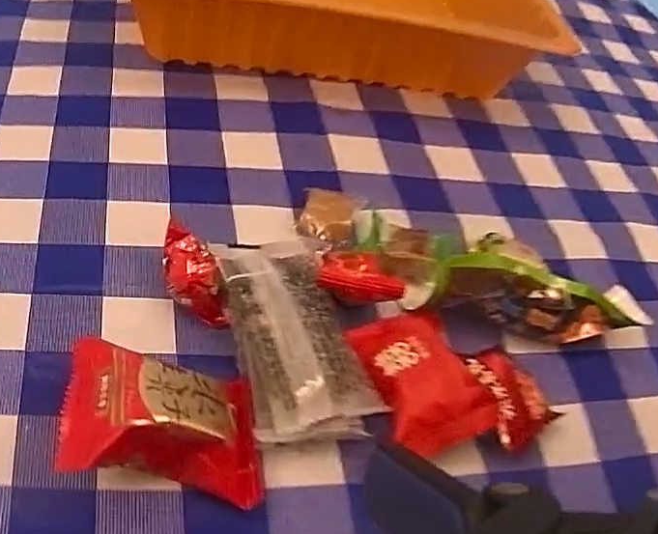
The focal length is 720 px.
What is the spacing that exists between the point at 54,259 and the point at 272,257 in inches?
3.54

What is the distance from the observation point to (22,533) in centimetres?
20.2

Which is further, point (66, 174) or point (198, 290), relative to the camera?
point (66, 174)

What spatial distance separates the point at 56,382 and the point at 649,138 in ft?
1.381

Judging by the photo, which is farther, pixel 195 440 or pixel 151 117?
pixel 151 117

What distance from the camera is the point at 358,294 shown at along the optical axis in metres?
0.284

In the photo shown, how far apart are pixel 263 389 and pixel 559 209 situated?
0.723ft

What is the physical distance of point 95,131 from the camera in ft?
1.120

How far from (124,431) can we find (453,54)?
0.294 m

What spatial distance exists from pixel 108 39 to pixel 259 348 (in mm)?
243

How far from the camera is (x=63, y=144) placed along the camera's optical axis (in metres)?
0.330

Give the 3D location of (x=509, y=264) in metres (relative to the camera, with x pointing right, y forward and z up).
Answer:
(0.075, 0.291, 0.001)

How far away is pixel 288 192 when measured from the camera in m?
0.343

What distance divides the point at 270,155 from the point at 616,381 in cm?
20.1

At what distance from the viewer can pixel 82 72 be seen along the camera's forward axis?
0.372 m

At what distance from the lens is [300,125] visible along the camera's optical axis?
1.248ft

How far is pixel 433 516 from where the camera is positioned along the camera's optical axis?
11.5cm

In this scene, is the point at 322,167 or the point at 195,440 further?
the point at 322,167

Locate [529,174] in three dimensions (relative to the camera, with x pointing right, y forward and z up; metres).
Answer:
(0.117, 0.402, 0.052)

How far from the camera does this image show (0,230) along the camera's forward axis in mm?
284

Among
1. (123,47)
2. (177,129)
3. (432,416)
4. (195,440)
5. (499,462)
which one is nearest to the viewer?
(195,440)

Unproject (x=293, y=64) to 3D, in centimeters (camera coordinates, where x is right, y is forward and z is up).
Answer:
(-1.8, 40.2, 11.6)

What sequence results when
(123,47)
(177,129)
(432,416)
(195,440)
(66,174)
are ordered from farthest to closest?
1. (123,47)
2. (177,129)
3. (66,174)
4. (432,416)
5. (195,440)
